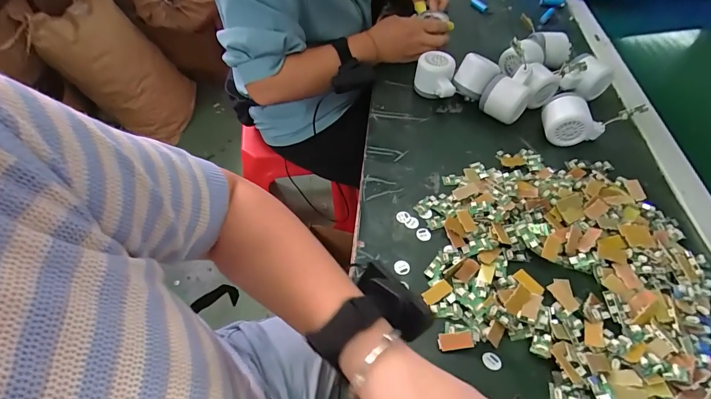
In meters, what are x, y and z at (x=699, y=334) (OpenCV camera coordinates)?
(0.339, 0.133, 0.360)

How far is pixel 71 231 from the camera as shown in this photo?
18.6cm

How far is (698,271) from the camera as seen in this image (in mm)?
404

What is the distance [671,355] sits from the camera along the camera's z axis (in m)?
0.34

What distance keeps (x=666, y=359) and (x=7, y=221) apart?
49.9cm

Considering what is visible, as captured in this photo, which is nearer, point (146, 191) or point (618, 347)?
point (146, 191)

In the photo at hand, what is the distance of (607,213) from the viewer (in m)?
0.44

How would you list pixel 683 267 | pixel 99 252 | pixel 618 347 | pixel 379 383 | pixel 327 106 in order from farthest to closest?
pixel 327 106, pixel 683 267, pixel 618 347, pixel 379 383, pixel 99 252

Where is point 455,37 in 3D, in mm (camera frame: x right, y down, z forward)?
(191, -312, 701)

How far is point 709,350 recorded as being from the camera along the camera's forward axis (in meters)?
0.35

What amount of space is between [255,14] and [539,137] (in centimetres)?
48.0

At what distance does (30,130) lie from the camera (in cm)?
18.8

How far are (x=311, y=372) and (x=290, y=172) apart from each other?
57.4 cm

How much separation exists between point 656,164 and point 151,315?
0.66 m

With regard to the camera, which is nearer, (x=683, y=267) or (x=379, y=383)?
(x=379, y=383)

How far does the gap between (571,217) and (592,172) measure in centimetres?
11.9

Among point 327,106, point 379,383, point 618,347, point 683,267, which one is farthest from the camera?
point 327,106

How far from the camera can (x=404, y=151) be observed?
527 millimetres

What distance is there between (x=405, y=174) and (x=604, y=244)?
242 millimetres

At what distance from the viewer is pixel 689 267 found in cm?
40.4

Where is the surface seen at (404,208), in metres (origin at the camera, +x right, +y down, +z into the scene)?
(0.061, 0.011, 0.453)

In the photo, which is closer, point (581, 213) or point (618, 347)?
point (618, 347)

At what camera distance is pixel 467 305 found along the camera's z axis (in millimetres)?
371
